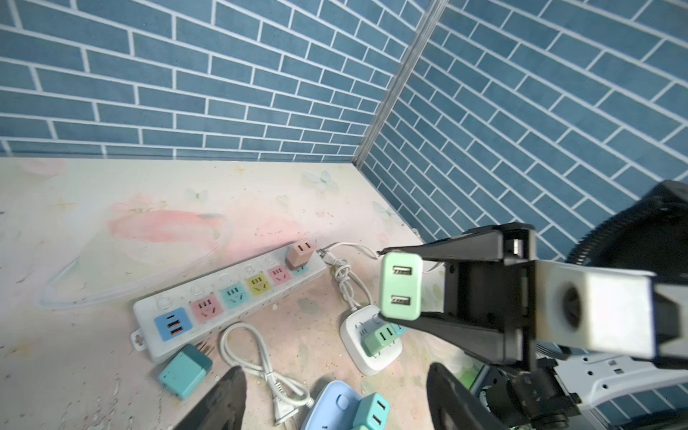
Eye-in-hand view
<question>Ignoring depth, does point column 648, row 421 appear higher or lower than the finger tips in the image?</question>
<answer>lower</answer>
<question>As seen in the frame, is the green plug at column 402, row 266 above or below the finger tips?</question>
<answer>above</answer>
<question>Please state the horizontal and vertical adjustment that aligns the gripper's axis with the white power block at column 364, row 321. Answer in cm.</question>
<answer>5.2 centimeters to the right and 25.0 centimeters down</answer>
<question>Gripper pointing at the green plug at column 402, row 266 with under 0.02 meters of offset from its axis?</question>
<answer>no</answer>
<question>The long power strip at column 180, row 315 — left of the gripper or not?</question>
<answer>yes</answer>
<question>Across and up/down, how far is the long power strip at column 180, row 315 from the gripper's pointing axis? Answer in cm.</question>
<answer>20.8 centimeters to the left and 15.3 centimeters down</answer>
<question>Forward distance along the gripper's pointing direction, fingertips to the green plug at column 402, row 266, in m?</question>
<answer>roughly 0.073 meters</answer>
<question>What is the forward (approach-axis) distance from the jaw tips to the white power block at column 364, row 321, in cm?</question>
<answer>roughly 26.0 centimeters</answer>
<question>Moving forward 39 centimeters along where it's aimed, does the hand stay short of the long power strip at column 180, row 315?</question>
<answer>no</answer>
